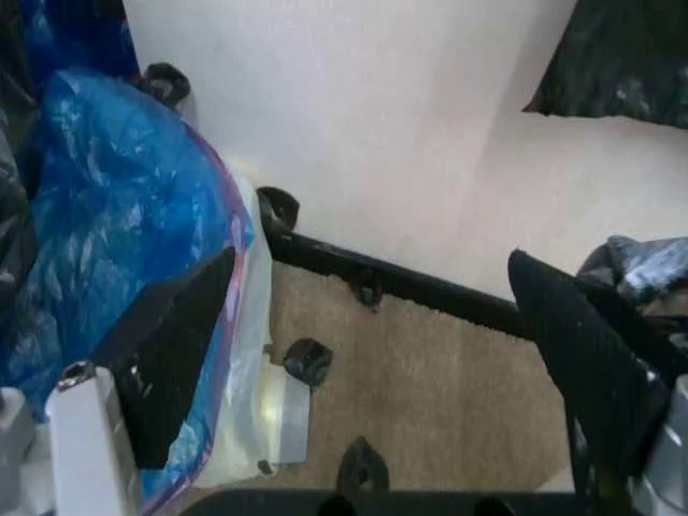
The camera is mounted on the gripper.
[INFO] the spot at 324,292 vs the spot at 114,39 farther: the spot at 324,292
[INFO] viewer distance to the spot at 342,135: 412 mm
[INFO] distance camera to the spot at 234,471: 378 mm
[INFO] farther item, the spot at 108,297 vs the spot at 530,235: the spot at 530,235
[INFO] real distance the spot at 589,350 to the spot at 234,471: 376 mm
